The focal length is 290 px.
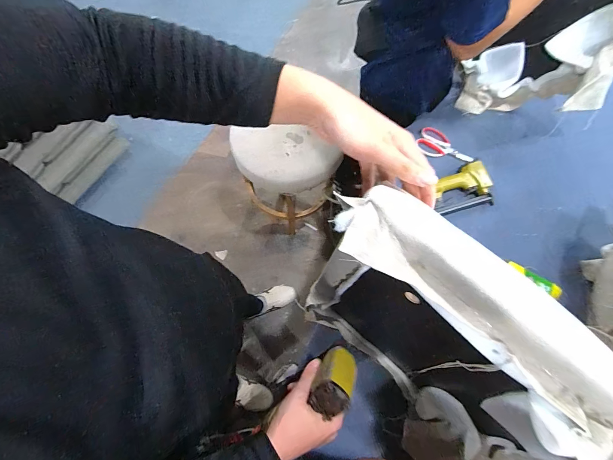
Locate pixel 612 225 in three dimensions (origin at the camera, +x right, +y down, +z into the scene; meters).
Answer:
(0.849, -0.011, 0.808)

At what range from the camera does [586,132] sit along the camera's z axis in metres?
0.858

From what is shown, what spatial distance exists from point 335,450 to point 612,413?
1.595ft

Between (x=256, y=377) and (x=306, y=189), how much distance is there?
0.875 metres

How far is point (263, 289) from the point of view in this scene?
1.486 meters

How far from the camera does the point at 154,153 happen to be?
5.520ft

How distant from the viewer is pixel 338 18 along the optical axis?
2014 mm

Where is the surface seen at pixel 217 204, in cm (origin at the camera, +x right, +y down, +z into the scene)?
(-49.7, -14.3, 163.5)

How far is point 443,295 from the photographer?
1.048 ft

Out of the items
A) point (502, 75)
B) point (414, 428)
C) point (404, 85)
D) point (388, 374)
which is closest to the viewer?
point (414, 428)

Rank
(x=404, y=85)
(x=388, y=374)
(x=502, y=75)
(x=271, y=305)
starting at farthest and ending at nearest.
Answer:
(x=271, y=305) → (x=502, y=75) → (x=404, y=85) → (x=388, y=374)

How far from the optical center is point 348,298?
2.173ft

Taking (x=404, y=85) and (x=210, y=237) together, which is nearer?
(x=404, y=85)

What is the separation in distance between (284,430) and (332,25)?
2.397 m

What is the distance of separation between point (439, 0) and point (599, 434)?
2.454 feet

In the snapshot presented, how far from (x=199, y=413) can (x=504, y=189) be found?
94.3 centimetres

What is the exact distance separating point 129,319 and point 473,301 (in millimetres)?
376

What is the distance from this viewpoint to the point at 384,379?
63.8cm

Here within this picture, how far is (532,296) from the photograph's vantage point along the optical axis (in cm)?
28.5

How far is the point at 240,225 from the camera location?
1.597 m

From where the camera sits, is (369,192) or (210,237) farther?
(210,237)

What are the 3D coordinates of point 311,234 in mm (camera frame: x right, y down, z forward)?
(27, 22, 1581)

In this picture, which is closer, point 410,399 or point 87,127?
point 410,399
